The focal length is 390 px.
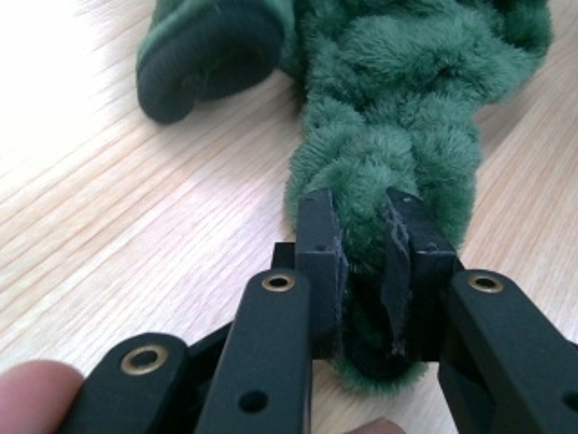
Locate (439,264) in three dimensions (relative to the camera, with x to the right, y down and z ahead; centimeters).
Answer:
(2.9, 0.9, 7.2)

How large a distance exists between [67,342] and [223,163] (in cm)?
6.5

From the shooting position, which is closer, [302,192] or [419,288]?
[419,288]

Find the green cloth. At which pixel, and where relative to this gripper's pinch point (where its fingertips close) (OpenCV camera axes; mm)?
[387,100], offset (11, -42, 2)

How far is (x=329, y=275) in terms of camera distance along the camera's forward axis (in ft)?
0.24

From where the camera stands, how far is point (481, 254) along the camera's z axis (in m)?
0.12

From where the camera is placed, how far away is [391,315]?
8.3 centimetres

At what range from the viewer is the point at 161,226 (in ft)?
0.38

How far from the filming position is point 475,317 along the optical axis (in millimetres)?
60

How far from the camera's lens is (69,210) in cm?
11.6

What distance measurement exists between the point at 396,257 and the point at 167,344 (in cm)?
4.7

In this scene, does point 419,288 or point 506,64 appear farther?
point 506,64

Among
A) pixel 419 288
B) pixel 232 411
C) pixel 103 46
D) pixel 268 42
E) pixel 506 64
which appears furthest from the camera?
pixel 103 46

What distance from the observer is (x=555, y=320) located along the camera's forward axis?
0.12m

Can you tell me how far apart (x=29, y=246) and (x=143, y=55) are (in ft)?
0.20

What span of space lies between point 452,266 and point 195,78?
80 millimetres

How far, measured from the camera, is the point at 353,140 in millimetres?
105

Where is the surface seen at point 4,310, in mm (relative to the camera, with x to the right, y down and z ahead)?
(-70, 23, 102)
